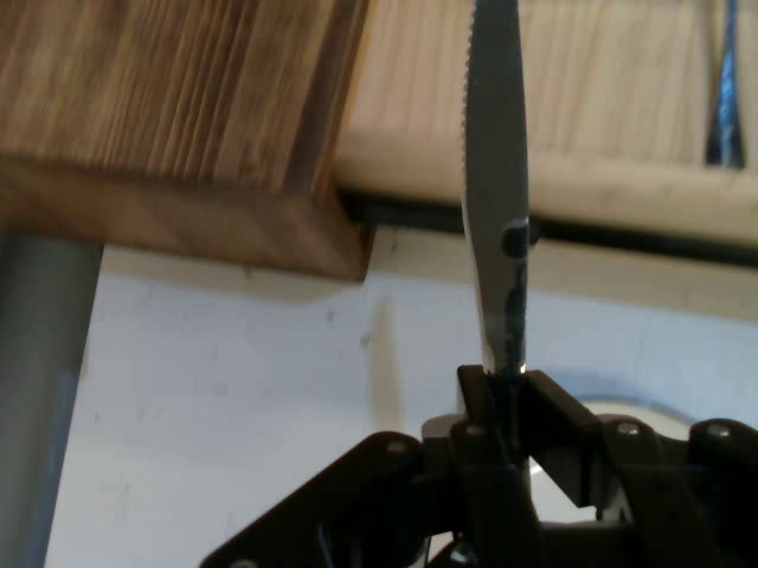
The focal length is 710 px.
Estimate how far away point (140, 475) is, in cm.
42.9
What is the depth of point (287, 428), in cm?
42.4
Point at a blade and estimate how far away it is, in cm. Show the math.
Location: (495, 204)
Edge pixels: (466, 187), (527, 187)
Apparent size = 527 - 466 = 61 px
True size ≈ 1.3 cm
Distance from the camera = focal length · true size / apparent size = 710 · 1.3 / 61 = 15.1 cm
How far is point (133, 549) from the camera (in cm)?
41.6
